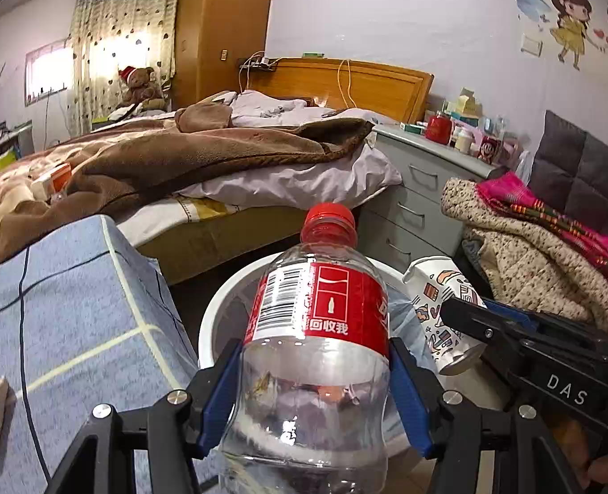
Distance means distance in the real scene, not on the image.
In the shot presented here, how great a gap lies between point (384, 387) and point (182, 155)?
2.200 ft

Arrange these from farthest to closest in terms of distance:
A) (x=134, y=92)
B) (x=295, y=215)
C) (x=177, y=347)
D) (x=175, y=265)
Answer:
(x=134, y=92)
(x=295, y=215)
(x=175, y=265)
(x=177, y=347)

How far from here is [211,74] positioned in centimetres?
163.9

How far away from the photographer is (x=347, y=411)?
0.077 m

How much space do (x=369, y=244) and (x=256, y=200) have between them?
499 millimetres

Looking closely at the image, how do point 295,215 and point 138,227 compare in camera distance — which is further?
point 295,215

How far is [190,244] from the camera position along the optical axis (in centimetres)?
63.0

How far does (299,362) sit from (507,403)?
0.961 meters

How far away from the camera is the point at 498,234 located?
1.535 ft

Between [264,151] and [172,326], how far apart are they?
0.527 meters

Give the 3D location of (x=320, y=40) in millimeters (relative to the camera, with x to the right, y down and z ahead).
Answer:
(86, -1298, 1362)

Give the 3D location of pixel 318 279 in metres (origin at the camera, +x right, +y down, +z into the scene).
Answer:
(0.006, 0.013, 0.106)

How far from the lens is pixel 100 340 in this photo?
19.7 centimetres

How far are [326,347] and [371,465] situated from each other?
0.150 feet

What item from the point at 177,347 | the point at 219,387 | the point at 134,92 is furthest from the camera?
the point at 134,92

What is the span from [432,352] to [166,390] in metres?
0.201

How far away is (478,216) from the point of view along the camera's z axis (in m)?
0.507

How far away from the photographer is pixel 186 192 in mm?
643

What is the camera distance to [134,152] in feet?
1.882

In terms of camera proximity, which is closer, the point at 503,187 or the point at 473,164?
the point at 503,187

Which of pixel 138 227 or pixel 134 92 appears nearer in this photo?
pixel 138 227

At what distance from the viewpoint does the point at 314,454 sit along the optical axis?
0.217 feet

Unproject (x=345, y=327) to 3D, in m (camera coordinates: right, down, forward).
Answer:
(0.015, 0.028, 0.094)
